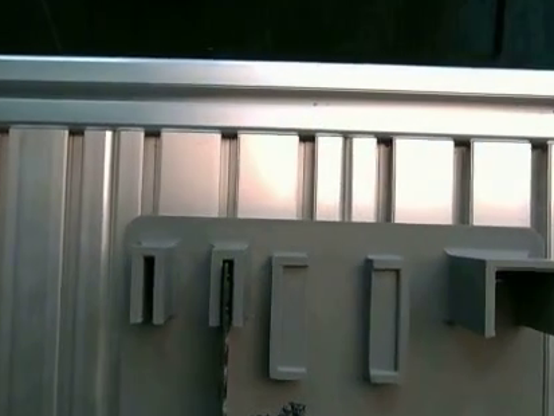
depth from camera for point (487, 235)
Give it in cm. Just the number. 27.5
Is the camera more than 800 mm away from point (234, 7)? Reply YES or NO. YES
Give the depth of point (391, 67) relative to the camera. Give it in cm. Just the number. 27.9
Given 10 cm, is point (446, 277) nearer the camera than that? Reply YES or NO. NO
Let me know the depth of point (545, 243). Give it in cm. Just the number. 28.3
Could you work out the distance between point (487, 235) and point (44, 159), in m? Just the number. 0.228
